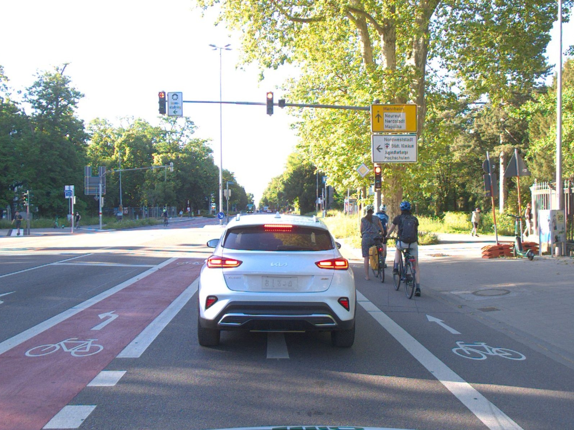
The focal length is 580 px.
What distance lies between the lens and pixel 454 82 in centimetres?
2209

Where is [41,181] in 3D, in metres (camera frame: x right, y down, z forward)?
(-26.48, -3.45, 62.40)

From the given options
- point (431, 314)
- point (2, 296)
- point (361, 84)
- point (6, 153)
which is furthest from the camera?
point (6, 153)

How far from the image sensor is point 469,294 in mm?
11156

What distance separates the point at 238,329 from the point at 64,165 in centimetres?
6519

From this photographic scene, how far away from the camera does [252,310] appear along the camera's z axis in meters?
6.01

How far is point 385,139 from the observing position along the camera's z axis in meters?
22.3

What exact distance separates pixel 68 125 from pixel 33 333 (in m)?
60.9

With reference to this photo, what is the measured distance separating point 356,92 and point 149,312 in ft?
61.6

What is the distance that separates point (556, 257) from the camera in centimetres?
1558

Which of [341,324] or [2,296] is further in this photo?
[2,296]

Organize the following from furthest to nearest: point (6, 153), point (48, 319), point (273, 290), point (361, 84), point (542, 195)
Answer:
point (6, 153) → point (361, 84) → point (542, 195) → point (48, 319) → point (273, 290)

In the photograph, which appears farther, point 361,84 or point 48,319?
point 361,84

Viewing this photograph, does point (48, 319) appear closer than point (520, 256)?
Yes

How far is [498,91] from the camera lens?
90.5 ft

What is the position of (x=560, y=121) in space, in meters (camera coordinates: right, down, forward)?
(8.64, -2.83, 18.30)

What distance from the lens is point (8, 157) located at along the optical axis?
195ft

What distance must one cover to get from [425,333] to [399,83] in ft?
55.9

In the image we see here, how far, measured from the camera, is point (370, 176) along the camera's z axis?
27102 mm

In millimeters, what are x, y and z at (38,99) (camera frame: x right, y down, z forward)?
(-27141, -11988, 63189)

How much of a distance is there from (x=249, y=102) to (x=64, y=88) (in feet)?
148

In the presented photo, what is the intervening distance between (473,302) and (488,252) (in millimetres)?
7443

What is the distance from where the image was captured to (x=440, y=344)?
6941mm
